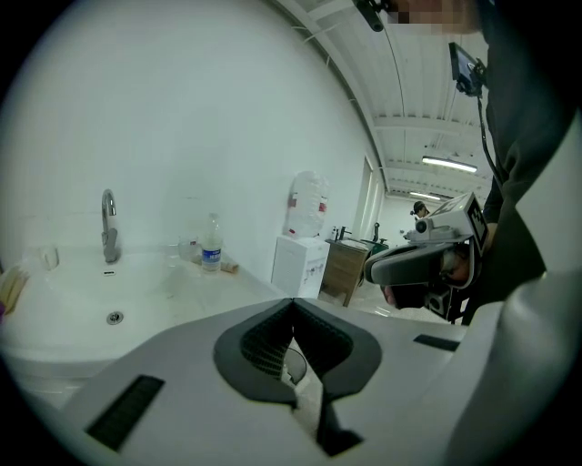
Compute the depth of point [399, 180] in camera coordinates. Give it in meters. 3.765 meters
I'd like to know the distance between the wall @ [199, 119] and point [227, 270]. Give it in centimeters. 69.5 centimeters
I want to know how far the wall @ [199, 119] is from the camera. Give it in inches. 17.8 inches
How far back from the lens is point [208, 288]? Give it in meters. 0.378 meters
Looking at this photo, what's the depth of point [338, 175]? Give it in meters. 1.555 meters
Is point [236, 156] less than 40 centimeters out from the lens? no
